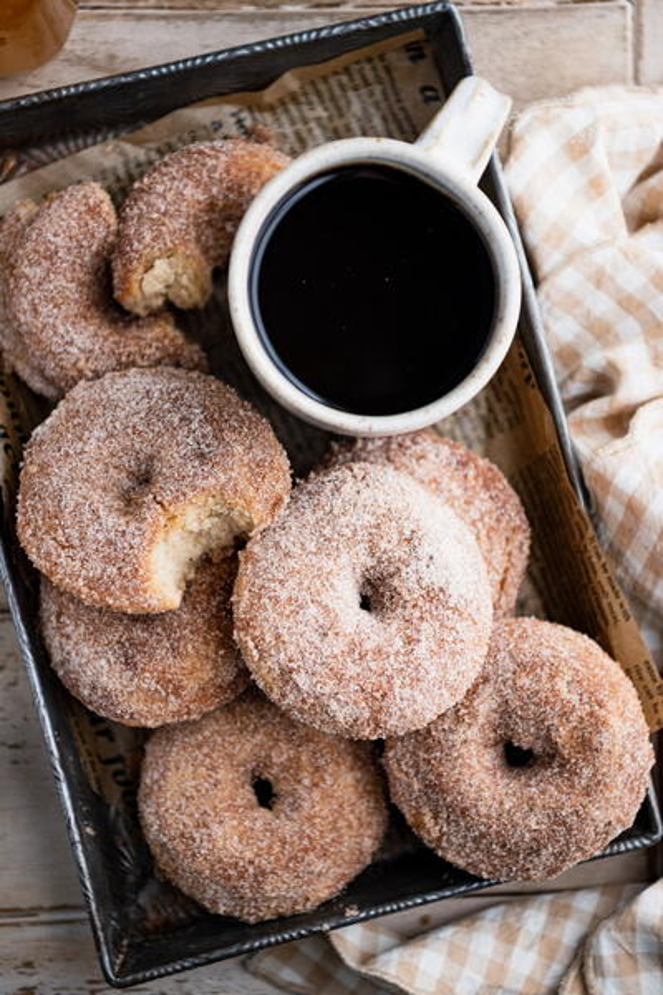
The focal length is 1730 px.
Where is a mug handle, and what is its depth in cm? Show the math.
Position in the image: (466, 128)
Opposite edges: (446, 168), (489, 83)
Size in the image = √((489 − 446)² + (168 − 83)²) = 95 px
True size ≈ 3.0 cm
Depth = focal length × true size ÷ size in the image = 1730 × 3.0 ÷ 95 = 54.6 cm
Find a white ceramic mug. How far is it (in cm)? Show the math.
Position in the image: (454, 183)
Opposite edges: (299, 415), (491, 87)
Size in the image = √((491 − 299)² + (415 − 87)²) = 380 px
True size ≈ 11.9 cm
Depth = focal length × true size ÷ size in the image = 1730 × 11.9 ÷ 380 = 54.2 cm
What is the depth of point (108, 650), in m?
0.574
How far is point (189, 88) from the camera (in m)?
0.599
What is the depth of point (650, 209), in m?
0.644
